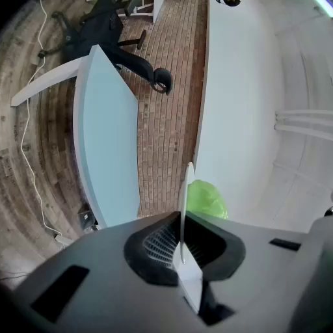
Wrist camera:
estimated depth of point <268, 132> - 0.939m
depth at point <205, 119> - 0.866m
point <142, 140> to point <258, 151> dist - 1.577m
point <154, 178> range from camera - 1.194m
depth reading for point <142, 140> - 1.028m
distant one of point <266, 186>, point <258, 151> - point <266, 186>
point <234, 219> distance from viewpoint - 1.527m
